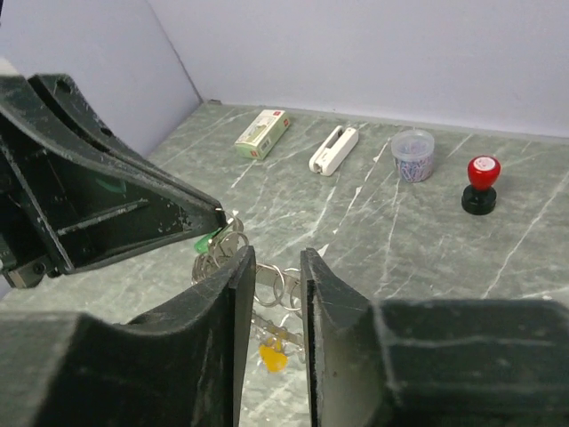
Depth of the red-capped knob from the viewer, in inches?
16.2 in
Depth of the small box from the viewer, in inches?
26.1 in
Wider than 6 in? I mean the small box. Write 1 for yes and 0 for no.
0
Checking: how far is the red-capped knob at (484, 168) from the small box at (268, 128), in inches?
15.2 in
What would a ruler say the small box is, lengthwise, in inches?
4.7 in
